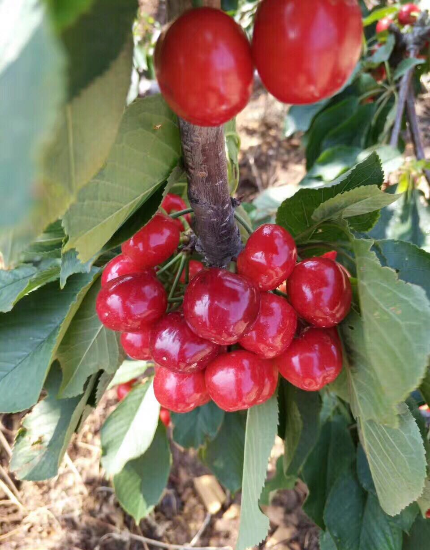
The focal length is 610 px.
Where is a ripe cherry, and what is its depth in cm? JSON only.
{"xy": [204, 67], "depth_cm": 13.2}
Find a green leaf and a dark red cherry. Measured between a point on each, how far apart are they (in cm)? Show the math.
Green leaf: pixel (124, 176), depth ≈ 17.3 cm
Dark red cherry: pixel (221, 305), depth ≈ 18.5 cm
Gap across the image ≈ 4.7 cm
Depth gap = 18.5 − 17.3 = 1.2 cm
Straight-line distance = √(gap across the image² + depth gap²) = √(4.7² + 1.2²) = 4.9 cm
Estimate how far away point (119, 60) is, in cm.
12.0
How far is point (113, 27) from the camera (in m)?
0.118
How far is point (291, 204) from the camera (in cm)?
22.6
